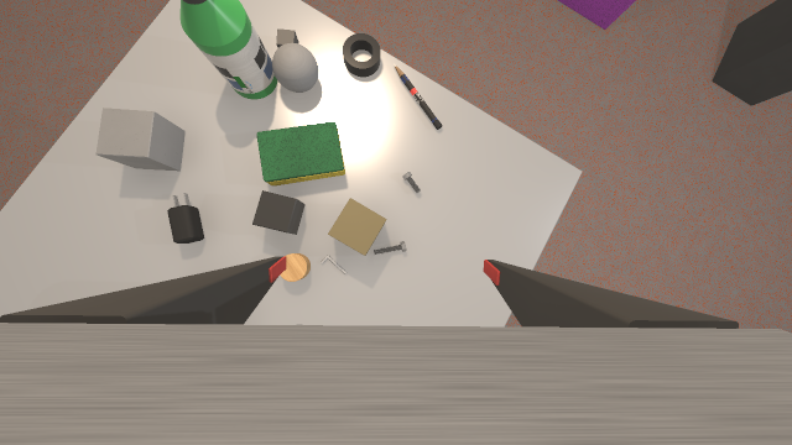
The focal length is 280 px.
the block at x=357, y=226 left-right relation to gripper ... left
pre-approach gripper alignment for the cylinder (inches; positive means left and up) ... +4.4, -2.7
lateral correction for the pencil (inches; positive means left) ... -1.8
